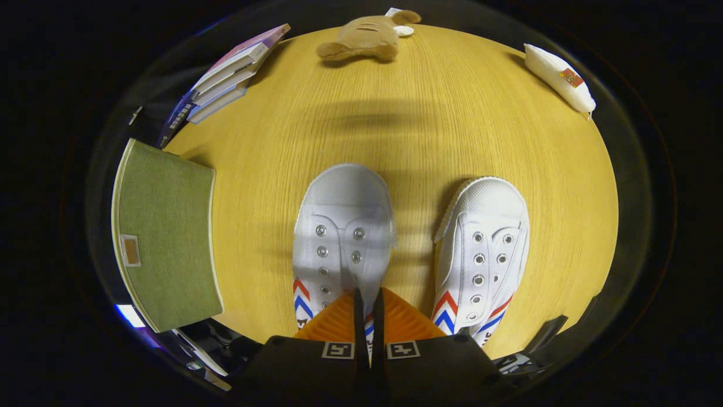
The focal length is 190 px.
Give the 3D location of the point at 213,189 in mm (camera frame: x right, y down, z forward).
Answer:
(-236, -29, 241)

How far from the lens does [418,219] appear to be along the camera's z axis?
6.81 inches

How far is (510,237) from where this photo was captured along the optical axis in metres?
0.12

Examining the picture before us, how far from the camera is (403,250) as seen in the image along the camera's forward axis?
17.3 cm

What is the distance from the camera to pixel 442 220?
0.15 m

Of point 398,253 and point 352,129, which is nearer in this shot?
point 398,253

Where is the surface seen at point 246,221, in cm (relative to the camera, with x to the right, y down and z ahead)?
(-15.0, 2.5, 21.9)

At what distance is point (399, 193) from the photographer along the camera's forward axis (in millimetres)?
181

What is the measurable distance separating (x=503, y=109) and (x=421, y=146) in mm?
141

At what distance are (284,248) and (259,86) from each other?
33.8cm

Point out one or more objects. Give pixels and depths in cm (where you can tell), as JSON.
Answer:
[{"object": "round wooden table", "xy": [437, 112], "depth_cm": 18.3}, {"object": "green storage box", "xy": [166, 230]}]

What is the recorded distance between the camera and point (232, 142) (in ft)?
0.81

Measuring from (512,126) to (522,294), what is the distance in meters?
0.23

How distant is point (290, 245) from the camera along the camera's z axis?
20.1 cm

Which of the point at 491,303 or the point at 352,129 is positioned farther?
the point at 352,129

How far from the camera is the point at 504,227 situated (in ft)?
0.40

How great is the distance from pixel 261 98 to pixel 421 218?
1.070ft

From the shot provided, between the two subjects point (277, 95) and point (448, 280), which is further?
point (277, 95)
